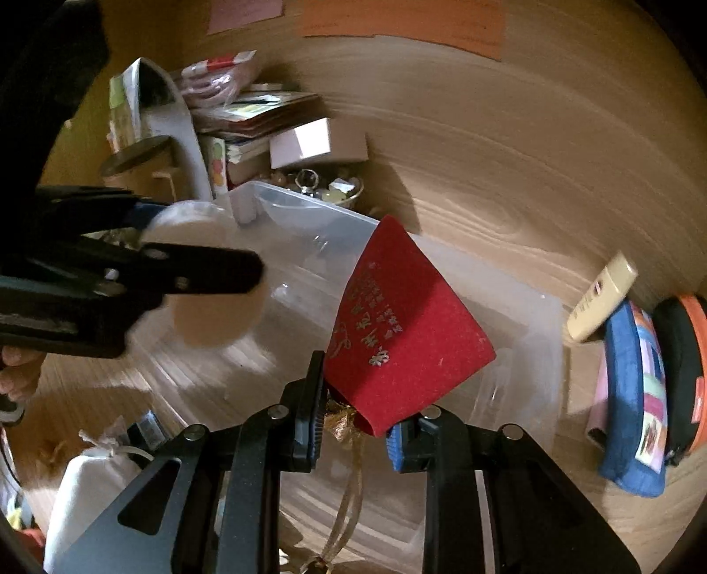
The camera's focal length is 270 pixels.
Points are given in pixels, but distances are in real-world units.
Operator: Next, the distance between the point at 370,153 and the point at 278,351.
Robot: It comes to 8.4 inches.
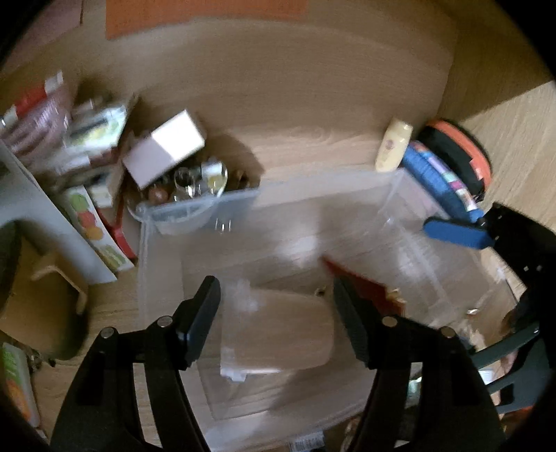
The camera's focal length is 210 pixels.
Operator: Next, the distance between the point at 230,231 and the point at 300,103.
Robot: It comes to 6.8 inches.
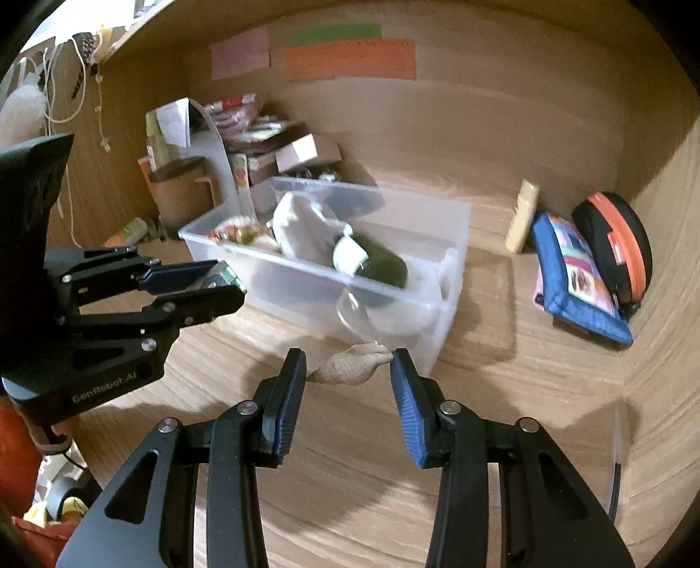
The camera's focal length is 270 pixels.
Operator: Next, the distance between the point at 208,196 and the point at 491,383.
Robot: It comes to 16.1 inches.
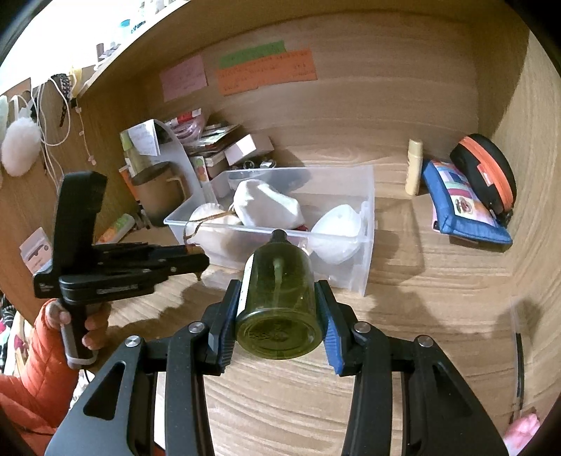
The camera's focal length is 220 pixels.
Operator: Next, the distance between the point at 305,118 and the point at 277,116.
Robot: It comes to 2.2 inches.
